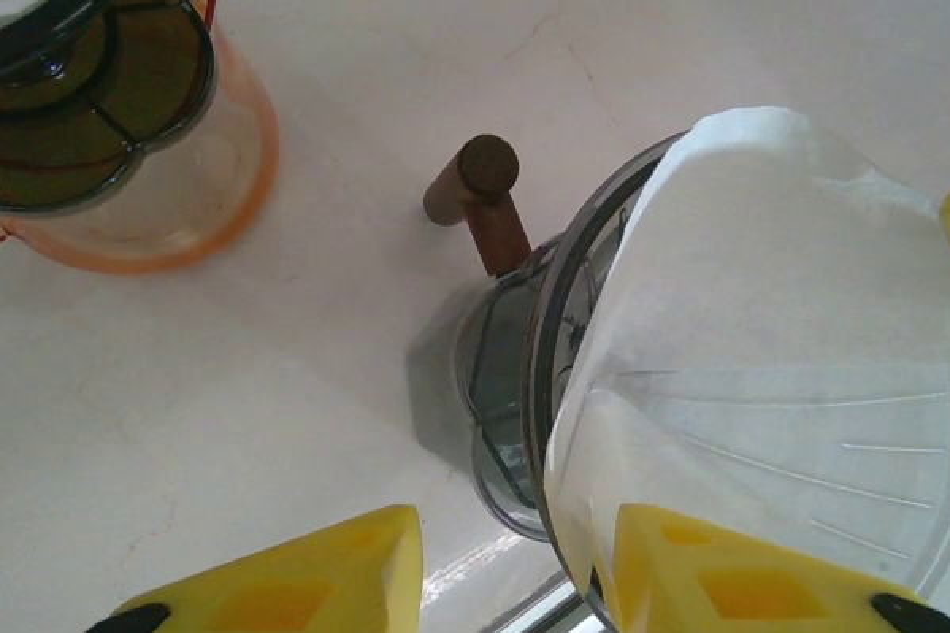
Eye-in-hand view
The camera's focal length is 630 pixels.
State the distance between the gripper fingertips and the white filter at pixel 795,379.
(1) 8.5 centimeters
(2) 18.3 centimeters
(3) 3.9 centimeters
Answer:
1
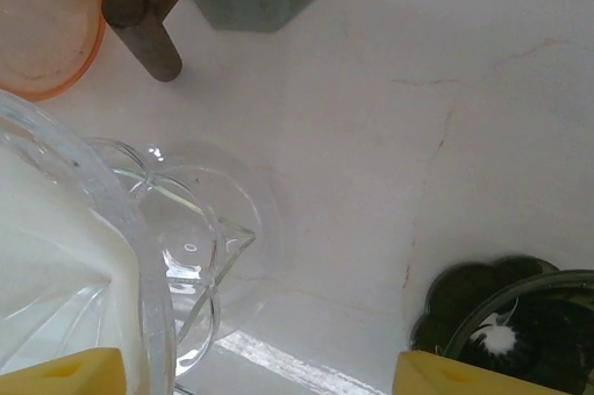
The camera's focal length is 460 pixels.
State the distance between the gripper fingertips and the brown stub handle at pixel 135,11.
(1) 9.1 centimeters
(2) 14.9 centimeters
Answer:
2
